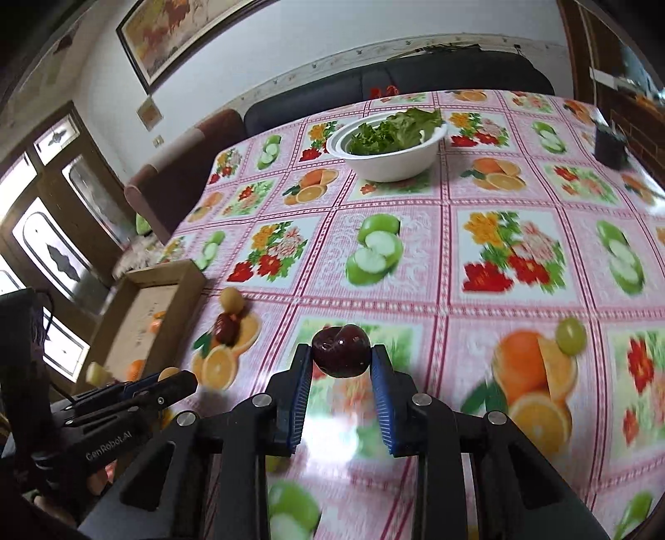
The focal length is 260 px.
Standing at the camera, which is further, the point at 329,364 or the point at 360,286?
the point at 360,286

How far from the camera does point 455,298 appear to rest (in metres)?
0.171

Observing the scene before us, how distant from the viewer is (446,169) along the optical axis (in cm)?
26.9

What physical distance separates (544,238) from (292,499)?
0.277 metres

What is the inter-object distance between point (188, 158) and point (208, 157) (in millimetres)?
151

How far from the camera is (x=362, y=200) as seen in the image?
0.916 ft

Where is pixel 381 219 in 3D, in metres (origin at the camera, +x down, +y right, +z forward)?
(-0.066, 0.042, 0.248)

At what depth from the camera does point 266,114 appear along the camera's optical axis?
1275mm

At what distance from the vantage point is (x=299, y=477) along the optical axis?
0.418 ft

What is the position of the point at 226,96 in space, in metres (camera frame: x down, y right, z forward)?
(-1.418, -0.848, 1.385)

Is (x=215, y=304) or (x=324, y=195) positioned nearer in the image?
(x=215, y=304)

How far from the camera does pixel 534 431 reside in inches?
3.81

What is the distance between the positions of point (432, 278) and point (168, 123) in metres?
2.612

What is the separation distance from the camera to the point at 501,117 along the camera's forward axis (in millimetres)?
281

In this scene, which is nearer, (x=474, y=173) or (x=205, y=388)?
(x=205, y=388)

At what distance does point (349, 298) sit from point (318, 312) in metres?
0.027

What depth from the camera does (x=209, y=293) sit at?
0.909 feet

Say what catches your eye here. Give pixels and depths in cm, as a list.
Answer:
- dark cherry (341, 351): 10.9 cm
